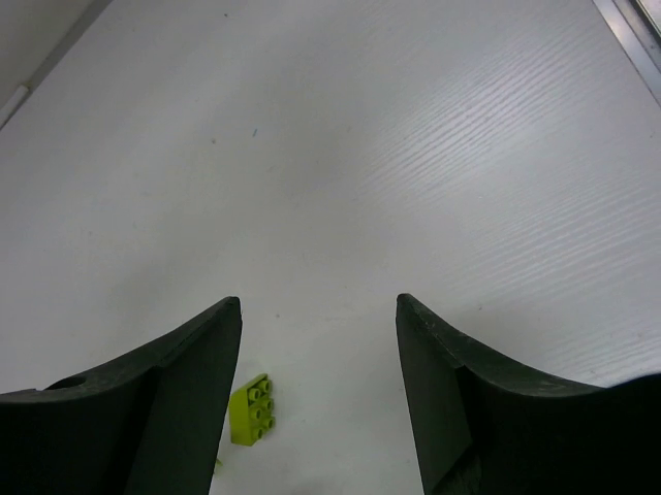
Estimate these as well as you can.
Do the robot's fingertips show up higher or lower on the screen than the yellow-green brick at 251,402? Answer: higher
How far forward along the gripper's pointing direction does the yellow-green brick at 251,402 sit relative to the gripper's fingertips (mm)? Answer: 32 mm
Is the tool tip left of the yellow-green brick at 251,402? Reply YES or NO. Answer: NO
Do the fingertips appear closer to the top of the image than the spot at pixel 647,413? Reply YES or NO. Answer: YES
